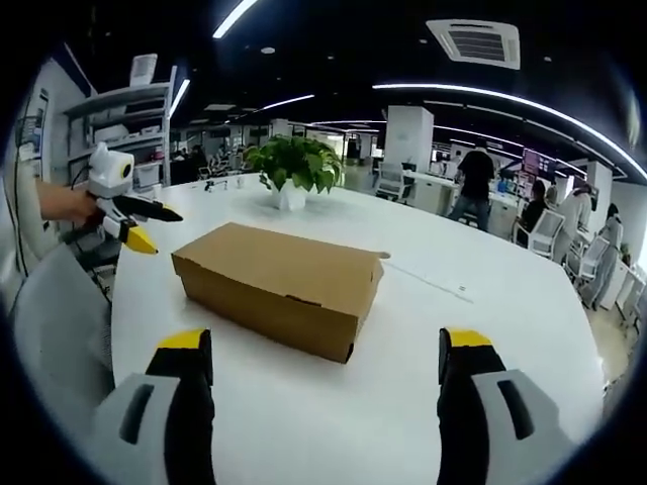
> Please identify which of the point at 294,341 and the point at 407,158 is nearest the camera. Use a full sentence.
Between the point at 294,341 and the point at 407,158, the lens is nearest to the point at 294,341.
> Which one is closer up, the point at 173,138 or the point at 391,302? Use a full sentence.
Between the point at 173,138 and the point at 391,302, the one closer to the camera is the point at 391,302.
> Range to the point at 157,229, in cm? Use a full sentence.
Along the camera's viewing axis, the point at 157,229 is 57.6 cm out.
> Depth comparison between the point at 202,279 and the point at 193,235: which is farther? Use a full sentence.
Ranking the point at 202,279 and the point at 193,235 by depth, the farther comes out as the point at 193,235.
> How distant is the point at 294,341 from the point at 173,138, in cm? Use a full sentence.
The vector from the point at 173,138 to the point at 294,341 has a length of 728.1 cm.
